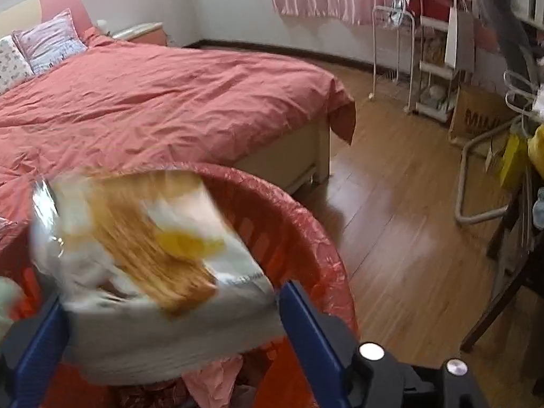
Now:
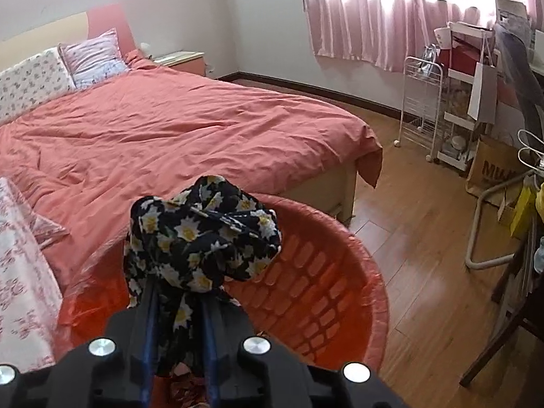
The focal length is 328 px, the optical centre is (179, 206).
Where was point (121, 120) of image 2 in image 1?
[76, 100]
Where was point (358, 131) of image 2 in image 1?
[326, 85]
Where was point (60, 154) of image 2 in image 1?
[14, 143]
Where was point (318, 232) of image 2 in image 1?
[254, 206]
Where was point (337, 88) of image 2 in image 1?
[304, 46]
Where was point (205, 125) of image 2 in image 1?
[159, 93]
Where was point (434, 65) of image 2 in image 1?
[404, 13]
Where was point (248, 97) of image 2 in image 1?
[206, 61]
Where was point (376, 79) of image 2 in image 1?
[345, 34]
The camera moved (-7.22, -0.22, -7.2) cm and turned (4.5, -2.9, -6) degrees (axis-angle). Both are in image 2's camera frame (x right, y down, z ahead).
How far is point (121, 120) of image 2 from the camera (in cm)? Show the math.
Match in image 1: (76, 100)
Lens distortion: too large to triangulate
Estimated depth ≈ 145.2 cm
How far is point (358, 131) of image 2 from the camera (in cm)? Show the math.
Match in image 1: (326, 85)
Lens distortion: too large to triangulate
Estimated depth ≈ 100.8 cm
